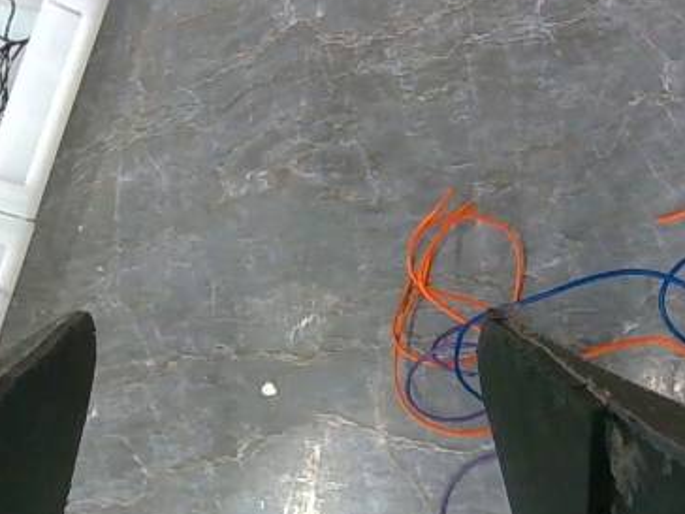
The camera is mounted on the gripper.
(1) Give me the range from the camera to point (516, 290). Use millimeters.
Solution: 310 mm
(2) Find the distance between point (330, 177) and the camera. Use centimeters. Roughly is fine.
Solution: 34 cm
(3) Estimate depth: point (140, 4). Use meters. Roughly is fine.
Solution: 0.38 m
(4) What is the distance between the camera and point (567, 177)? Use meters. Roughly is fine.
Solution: 0.31 m
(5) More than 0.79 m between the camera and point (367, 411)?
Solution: No
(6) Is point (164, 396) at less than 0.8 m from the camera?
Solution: Yes
